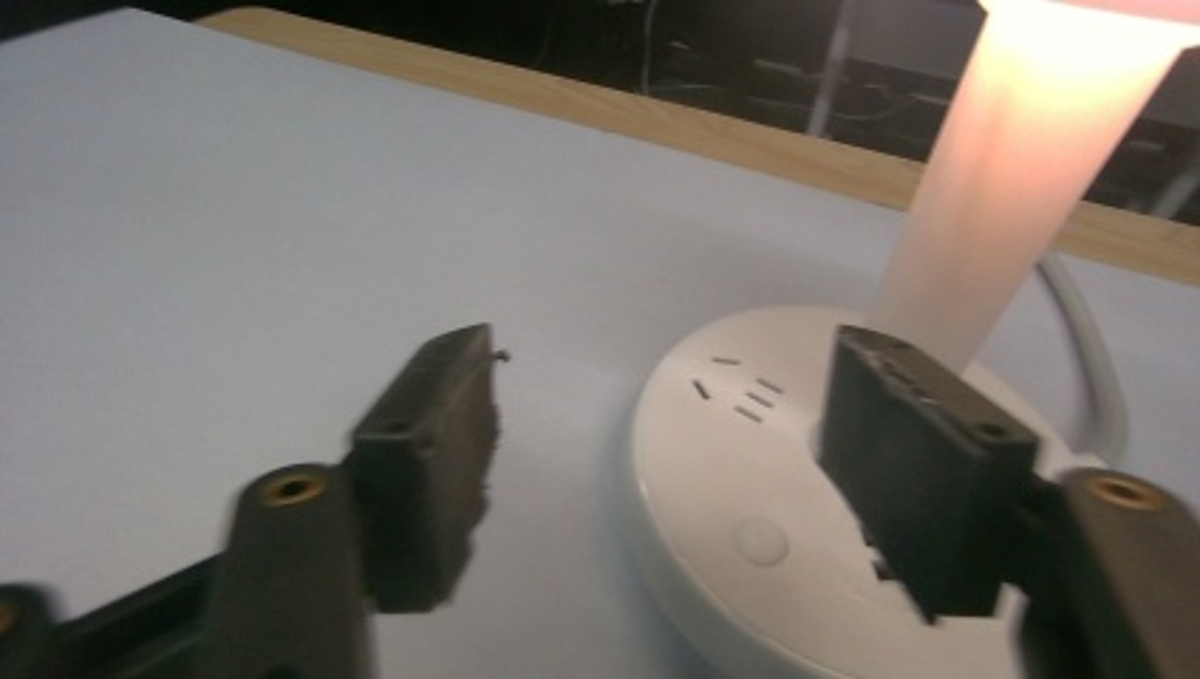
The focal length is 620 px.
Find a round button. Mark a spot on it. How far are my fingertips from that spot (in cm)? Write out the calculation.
Where the fingertips would meet: at (647, 374), depth ≈ 11.2 cm
Round button: at (762, 541), depth ≈ 14.0 cm
Ahead = object depth - fingertip depth = 14.0 - 11.2 = 2.8 cm
Right of the fingertips ≈ 2.8 cm
Down from the fingertips ≈ 4.0 cm
Total distance = √(ahead² + right² + down²) = √(2.8² + 2.8² + 4.0²) = 5.6 cm
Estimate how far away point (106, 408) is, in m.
0.196
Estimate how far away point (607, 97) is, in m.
0.407
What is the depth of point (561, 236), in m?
0.270
